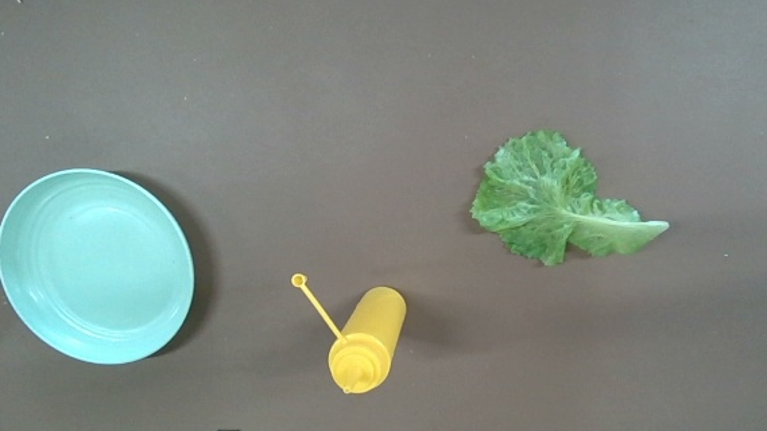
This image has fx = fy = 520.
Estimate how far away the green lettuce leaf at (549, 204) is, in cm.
48.9
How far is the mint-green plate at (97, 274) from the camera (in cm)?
53.9
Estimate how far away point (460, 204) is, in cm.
50.9
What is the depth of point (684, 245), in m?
0.507
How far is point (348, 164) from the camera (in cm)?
50.6
